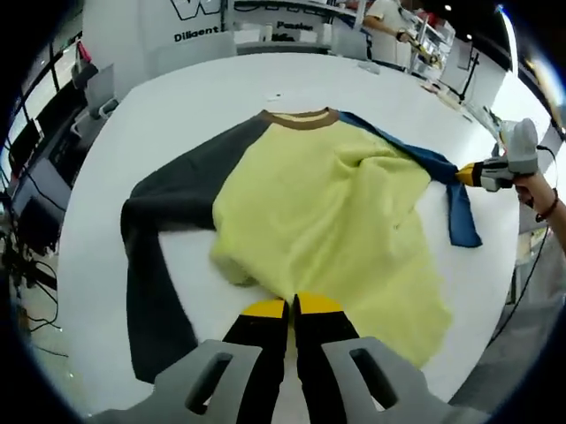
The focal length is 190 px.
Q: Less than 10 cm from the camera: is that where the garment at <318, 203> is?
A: no
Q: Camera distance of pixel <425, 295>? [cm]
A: Its depth is about 14 cm.
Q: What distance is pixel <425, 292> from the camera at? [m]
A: Looks like 0.14 m.
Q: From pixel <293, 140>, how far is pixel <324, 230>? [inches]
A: They're about 6 in apart.
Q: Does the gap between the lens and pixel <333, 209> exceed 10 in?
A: no
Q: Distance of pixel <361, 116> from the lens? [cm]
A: The camera is 32 cm from pixel <361, 116>.
